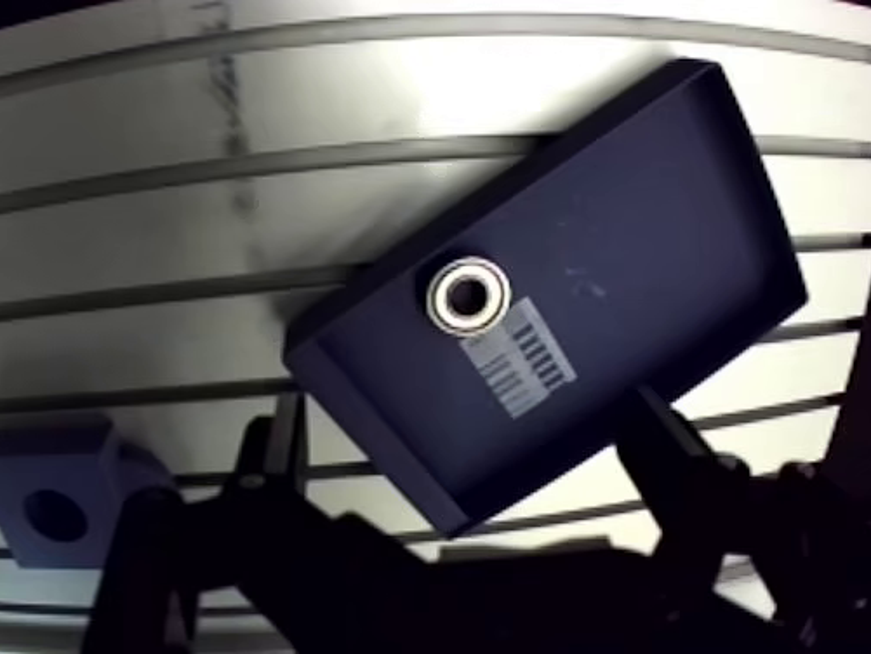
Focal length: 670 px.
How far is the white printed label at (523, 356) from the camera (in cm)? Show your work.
Physical span ≈ 3.7 cm
Edge pixels: (485, 382), (554, 336)
Span in pixels = √((554 - 485)² + (382 - 336)²) = 83 px
Depth = focal length × physical span / span in pixels = 670 × 3.7 / 83 = 29.9 cm
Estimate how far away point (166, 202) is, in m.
0.26
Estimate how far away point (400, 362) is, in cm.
28.9
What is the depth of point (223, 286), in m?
0.28
